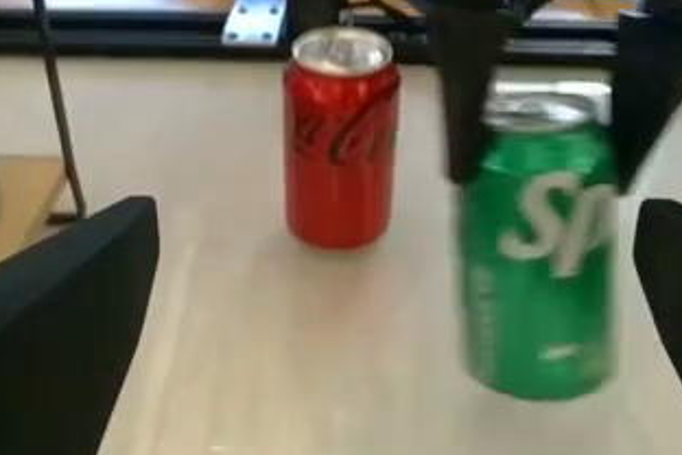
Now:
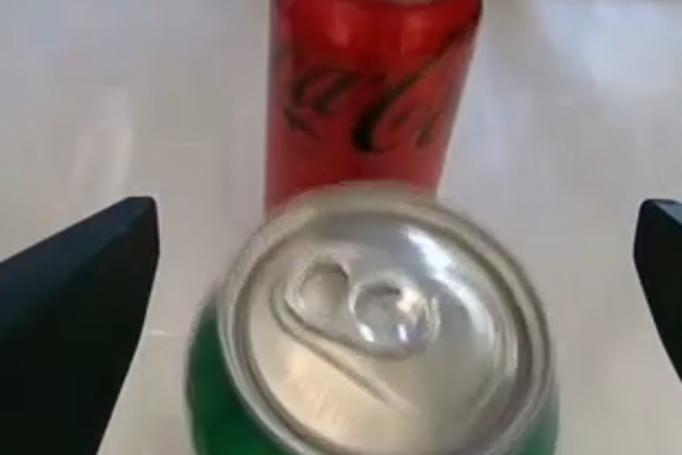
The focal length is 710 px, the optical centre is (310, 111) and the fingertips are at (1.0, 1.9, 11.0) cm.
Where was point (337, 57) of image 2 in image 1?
[316, 109]
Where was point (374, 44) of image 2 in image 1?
[337, 101]
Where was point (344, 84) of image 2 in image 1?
[320, 124]
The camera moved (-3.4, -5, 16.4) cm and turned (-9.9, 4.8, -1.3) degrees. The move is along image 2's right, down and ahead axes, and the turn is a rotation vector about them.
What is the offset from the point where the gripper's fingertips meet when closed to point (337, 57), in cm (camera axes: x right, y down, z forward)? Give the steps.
Same point in image 1: (316, 109)
Lens distortion: small
Without the rotation = (316, 109) rotated by (9.9, -4.8, 1.3) degrees = (257, -16)
Disparity in x = 257 - 337 = -80 px
Pixels from centre = 257 - 310 = -53 px
Depth = (focal length * move right - pixels from centre * move ahead) / disparity = (710 * (-3.4) - (-53) * 16.4) / (-80) = (-2414 - (-869.2)) / (-80) = -1544.8 / (-80) = 19.3 cm
Right of the camera = (x - centre x) * depth / focal length = (337 - 310) * 19.3 / 710 = 0.7 cm
Down from the camera = (y - centre y) * depth / focal length = (57 - 111) * 19.3 / 710 = -1.5 cm
Offset = (right, down, depth) - fingertips = (0.7, -1.5, 19.3) - (1.0, 1.9, 11.0) = (-0.3, -3.4, 8.3) cm
If I closed now, would that point be between the fingertips? no
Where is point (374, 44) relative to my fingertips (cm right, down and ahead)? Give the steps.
Same point in image 1: (337, 101)
Lens distortion: small
Without the rotation = (337, 101) rotated by (9.9, -4.8, 1.3) degrees = (279, -23)
Disparity in x = 279 - 374 = -95 px
Pixels from centre = 279 - 310 = -31 px
Depth = (focal length * move right - pixels from centre * move ahead) / disparity = (710 * (-3.4) - (-31) * 16.4) / (-95) = (-2414 - (-508.4)) / (-95) = -1905.6 / (-95) = 20.1 cm
Right of the camera = (x - centre x) * depth / focal length = (374 - 310) * 20.1 / 710 = 1.8 cm
Down from the camera = (y - centre y) * depth / focal length = (44 - 111) * 20.1 / 710 = -1.9 cm
Offset = (right, down, depth) - fingertips = (1.8, -1.9, 20.1) - (1.0, 1.9, 11.0) = (0.8, -3.8, 9.1) cm
If I closed now, would that point be between the fingertips? no
